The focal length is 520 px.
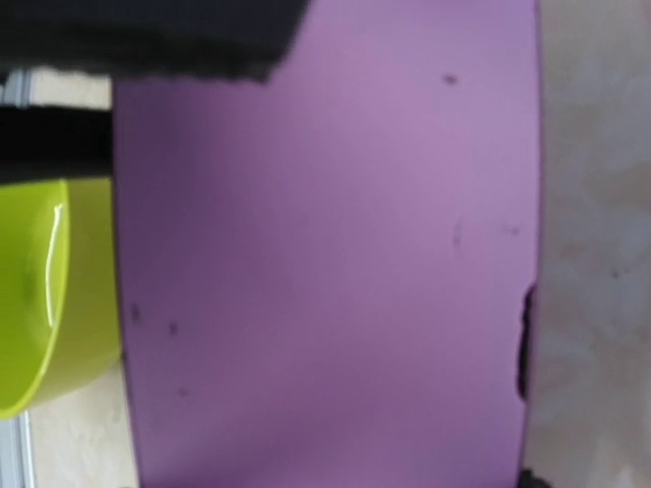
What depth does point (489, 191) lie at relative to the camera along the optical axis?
3.08 inches

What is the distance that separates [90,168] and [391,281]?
0.056m

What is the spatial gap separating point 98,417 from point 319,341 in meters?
0.169

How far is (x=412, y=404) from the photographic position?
3.25 inches

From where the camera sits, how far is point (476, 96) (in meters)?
0.076

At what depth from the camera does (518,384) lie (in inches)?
3.24

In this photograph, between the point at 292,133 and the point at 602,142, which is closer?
the point at 292,133

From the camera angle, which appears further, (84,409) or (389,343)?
(84,409)

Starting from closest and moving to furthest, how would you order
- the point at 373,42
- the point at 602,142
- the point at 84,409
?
the point at 373,42, the point at 602,142, the point at 84,409

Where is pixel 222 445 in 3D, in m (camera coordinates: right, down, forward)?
(-0.017, 0.034, 0.084)

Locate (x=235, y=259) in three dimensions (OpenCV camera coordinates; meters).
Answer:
(-0.013, 0.002, 0.080)

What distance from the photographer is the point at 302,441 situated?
0.084 metres

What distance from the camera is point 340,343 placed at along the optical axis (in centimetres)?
8.1

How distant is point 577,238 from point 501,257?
0.164ft

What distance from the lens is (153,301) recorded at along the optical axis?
0.082 metres

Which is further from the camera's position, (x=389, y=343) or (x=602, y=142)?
(x=602, y=142)

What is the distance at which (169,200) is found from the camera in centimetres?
7.9

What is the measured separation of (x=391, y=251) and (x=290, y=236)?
0.016 m

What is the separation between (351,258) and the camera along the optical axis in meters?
0.080

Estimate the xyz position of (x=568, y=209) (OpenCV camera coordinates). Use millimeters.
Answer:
(60, -8, 119)

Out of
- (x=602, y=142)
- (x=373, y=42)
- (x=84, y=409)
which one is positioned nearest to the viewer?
(x=373, y=42)

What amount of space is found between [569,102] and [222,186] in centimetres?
9.2
